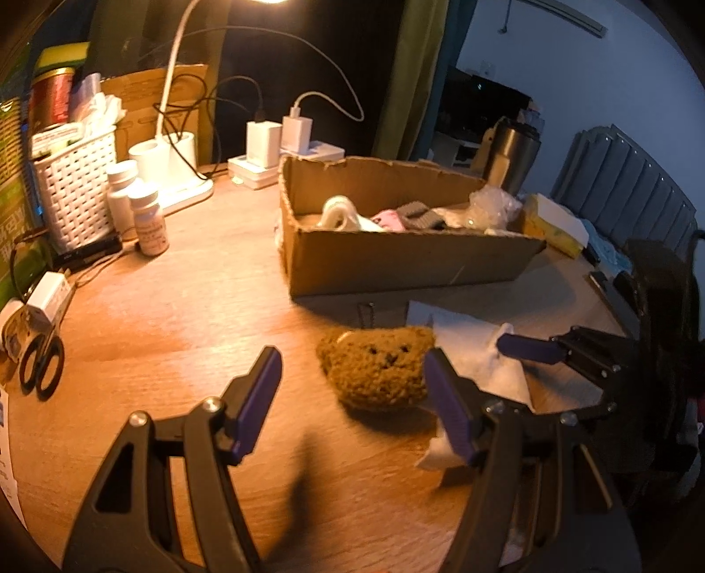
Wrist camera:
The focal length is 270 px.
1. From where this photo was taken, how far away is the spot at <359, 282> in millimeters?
207
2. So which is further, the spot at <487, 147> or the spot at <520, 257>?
spot at <487, 147>
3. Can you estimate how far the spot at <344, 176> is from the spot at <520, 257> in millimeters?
200
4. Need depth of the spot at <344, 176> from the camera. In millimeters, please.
262
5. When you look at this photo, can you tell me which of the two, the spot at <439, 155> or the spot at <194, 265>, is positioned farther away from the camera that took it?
spot at <439, 155>
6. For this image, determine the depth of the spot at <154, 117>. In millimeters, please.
232
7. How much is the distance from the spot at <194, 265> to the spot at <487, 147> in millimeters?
502
